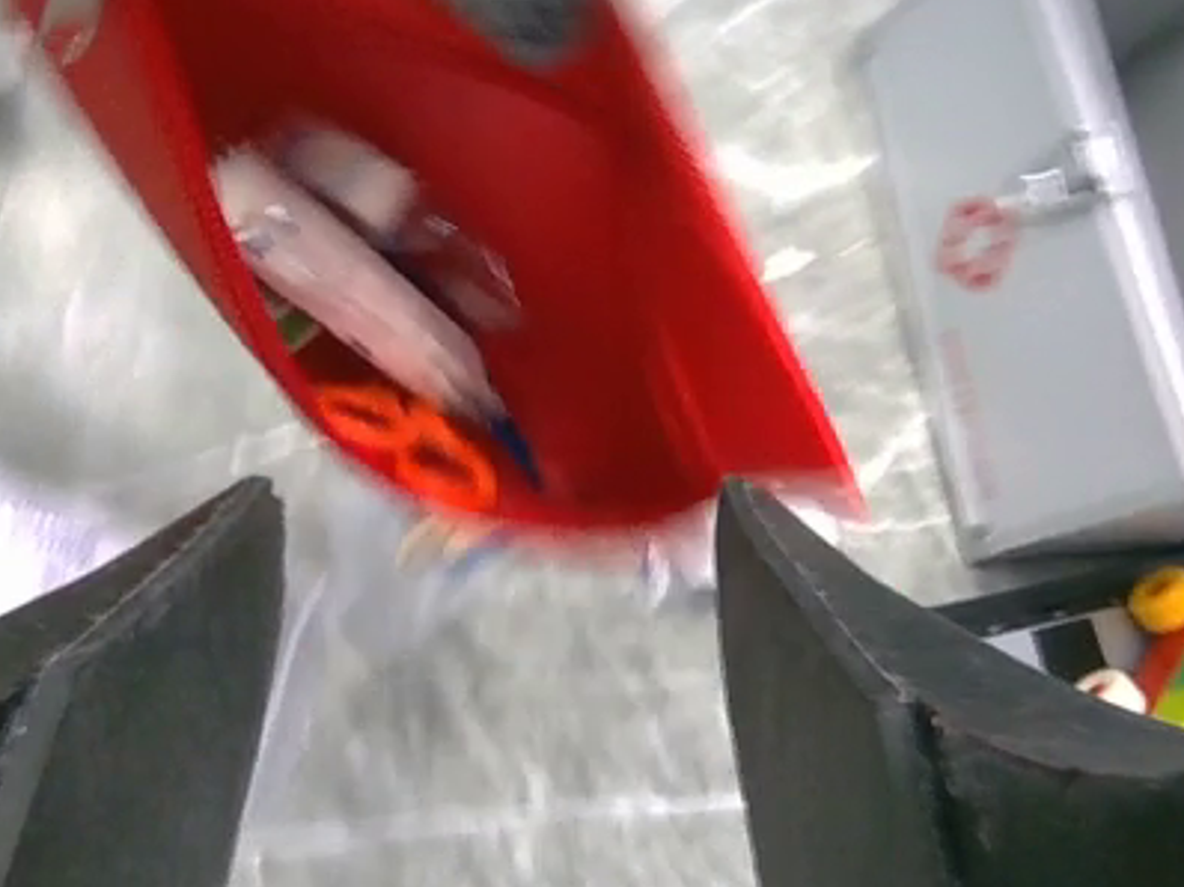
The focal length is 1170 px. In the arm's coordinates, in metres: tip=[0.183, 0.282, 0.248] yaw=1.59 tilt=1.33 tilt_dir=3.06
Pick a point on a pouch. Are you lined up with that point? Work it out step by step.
Pouch: at (575, 221)
Going straight down, the gripper lands at: (234, 730)
Offset right in the picture ≈ 0.028 m
Offset up in the picture ≈ 0.070 m
Picture right, in the arm's axes = (cos(yaw), sin(yaw)) = (cos(1.59), sin(1.59)) = (-0.019, 1.000)
Picture up, in the arm's axes = (-sin(yaw), cos(yaw)) = (-1.000, -0.019)
Move = offset right × picture right + offset up × picture up = 0.028 × (-0.019, 1.000) + 0.070 × (-1.000, -0.019) = (-0.071, 0.027) m
New position = tip + move = (0.183, 0.282) + (-0.071, 0.027) = (0.112, 0.309) m
Length of the move = √((-0.071)² + 0.027²) = 0.076 m
Lined up (within 0.02 m)? 0.076 ≥ 0.02, so no
